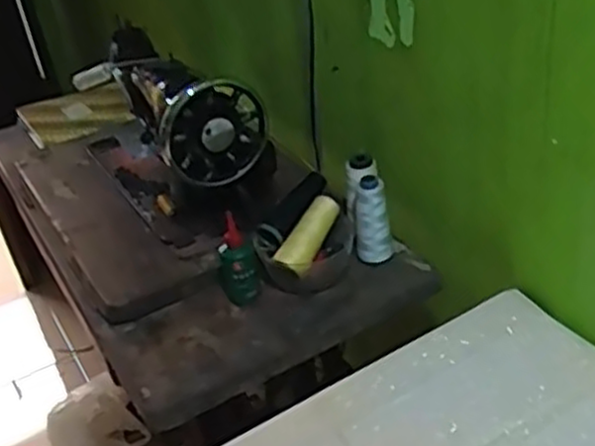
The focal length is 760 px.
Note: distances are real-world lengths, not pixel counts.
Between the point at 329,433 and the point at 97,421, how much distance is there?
1.080 meters

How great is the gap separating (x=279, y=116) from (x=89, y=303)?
411 mm

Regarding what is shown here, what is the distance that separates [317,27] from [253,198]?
0.246 m

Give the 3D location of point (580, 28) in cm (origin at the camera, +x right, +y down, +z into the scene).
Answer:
(24.5, -16.9, 65.2)

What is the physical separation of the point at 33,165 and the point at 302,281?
57.6 cm

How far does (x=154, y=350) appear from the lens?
2.919ft

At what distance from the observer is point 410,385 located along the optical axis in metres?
0.771

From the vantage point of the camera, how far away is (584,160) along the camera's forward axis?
0.717 meters

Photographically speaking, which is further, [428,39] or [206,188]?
[206,188]

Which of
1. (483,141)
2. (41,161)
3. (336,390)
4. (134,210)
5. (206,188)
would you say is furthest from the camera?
(41,161)

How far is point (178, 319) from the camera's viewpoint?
3.040ft

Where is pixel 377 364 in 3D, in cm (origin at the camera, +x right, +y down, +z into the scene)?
(8.4, 14.9, 79.6)

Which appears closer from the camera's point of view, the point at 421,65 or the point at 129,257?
the point at 421,65

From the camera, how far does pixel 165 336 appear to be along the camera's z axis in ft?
2.967

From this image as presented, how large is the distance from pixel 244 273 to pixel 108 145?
480mm

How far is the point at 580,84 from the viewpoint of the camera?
680 mm

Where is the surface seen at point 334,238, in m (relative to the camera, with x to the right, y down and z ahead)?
(0.046, 0.020, 0.949)

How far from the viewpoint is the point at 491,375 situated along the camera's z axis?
0.764 meters

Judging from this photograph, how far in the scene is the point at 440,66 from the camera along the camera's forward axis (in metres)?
0.880

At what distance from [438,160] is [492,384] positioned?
0.314m

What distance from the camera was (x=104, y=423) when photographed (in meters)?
1.678

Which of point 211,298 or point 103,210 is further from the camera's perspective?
point 103,210

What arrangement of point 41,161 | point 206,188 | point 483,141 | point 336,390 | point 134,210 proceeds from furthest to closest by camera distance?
point 41,161
point 134,210
point 206,188
point 483,141
point 336,390
